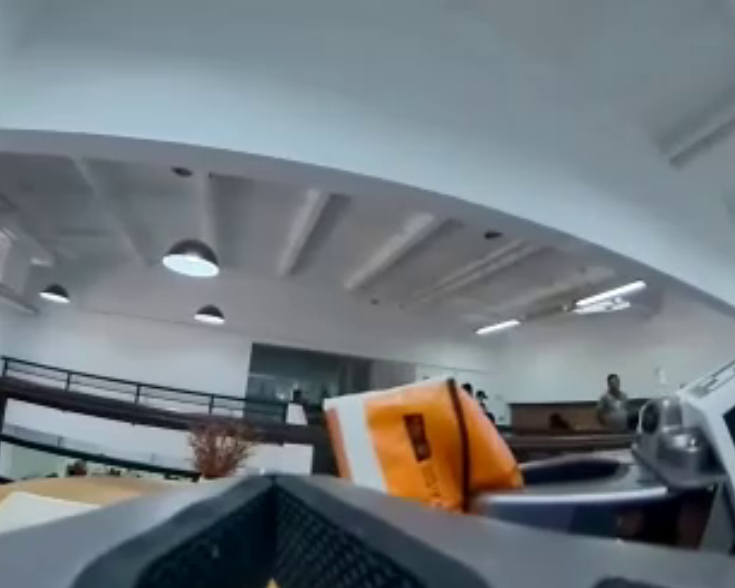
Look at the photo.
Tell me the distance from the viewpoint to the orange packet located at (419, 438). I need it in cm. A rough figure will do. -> 18 centimetres.
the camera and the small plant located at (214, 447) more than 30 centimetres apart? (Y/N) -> Y.
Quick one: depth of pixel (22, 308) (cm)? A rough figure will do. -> 356 centimetres.
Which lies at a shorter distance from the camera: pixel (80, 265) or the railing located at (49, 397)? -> The railing located at (49, 397).
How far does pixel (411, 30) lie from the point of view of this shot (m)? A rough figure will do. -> 1.77 metres.
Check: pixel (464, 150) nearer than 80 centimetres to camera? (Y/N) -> N.
